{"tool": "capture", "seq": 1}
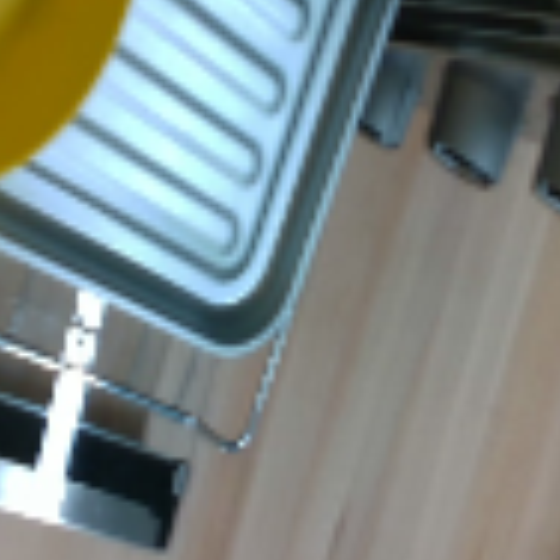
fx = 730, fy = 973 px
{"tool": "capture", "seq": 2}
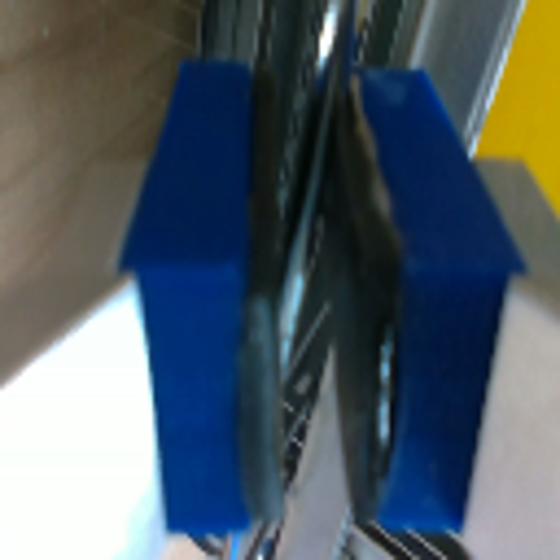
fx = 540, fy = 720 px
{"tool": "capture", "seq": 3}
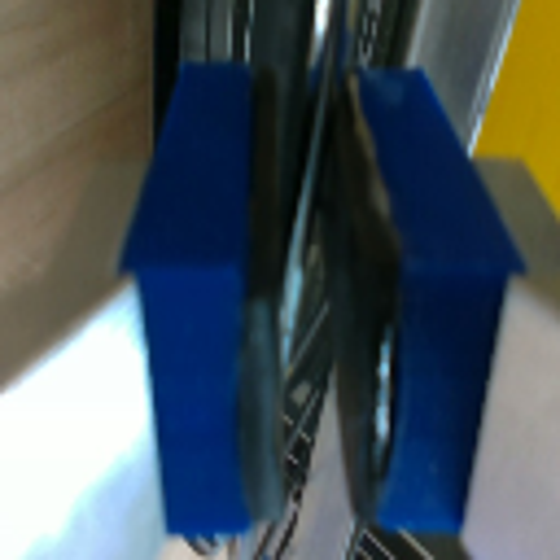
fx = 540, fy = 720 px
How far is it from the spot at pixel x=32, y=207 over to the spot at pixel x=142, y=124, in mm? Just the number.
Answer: 52
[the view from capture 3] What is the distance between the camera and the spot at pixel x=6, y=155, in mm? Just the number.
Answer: 172
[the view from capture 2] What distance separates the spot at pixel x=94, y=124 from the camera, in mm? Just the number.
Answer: 181
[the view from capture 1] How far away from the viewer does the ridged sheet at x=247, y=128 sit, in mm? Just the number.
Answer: 275
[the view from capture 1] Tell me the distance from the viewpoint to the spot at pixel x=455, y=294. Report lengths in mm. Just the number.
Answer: 474
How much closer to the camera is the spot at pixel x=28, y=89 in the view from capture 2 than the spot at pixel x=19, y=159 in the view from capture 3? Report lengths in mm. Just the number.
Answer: 26
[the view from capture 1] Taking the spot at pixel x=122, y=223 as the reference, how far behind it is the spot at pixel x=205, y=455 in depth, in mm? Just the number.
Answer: 147
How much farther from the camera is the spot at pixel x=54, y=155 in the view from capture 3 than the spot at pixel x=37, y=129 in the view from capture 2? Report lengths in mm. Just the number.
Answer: 30
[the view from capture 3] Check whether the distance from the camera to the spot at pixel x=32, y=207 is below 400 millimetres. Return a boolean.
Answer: true
